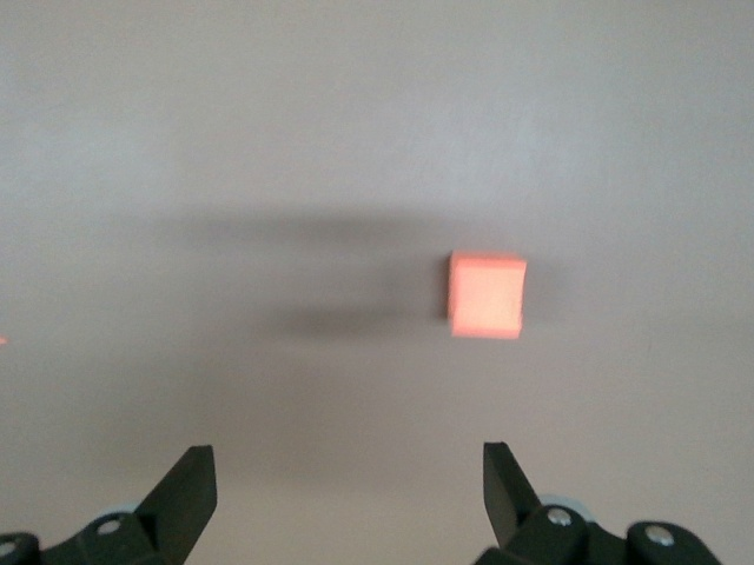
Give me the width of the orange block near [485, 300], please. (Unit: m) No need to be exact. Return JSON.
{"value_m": 0.06}
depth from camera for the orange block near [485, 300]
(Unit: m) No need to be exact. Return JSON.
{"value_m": 0.41}
